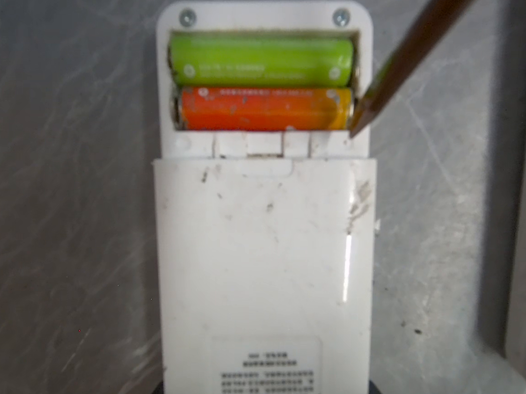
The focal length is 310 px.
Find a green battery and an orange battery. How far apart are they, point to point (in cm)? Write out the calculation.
Green battery: at (209, 59), depth ≈ 7.3 cm
Orange battery: at (212, 108), depth ≈ 7.4 cm
Gap in the image plane ≈ 1.1 cm
Depth gap = 7.4 - 7.3 = 0.1 cm
Straight-line distance = √(gap in the image plane² + depth gap²) = √(1.1² + 0.1²) = 1.1 cm
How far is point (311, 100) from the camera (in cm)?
7.4
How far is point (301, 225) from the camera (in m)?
0.075
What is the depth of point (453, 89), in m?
0.085
